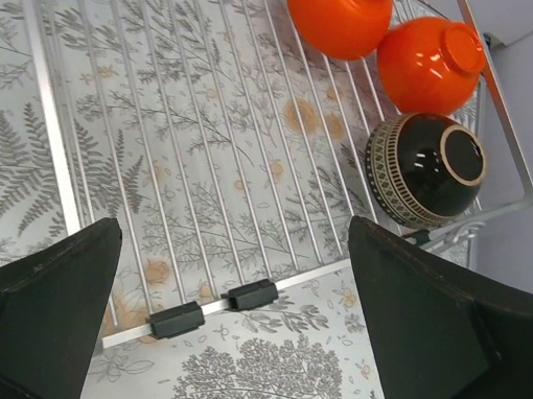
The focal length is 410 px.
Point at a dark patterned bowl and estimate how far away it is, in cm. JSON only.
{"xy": [423, 160], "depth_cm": 34.2}
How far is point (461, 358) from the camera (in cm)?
7.5
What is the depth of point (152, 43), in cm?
36.6
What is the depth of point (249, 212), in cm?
37.0
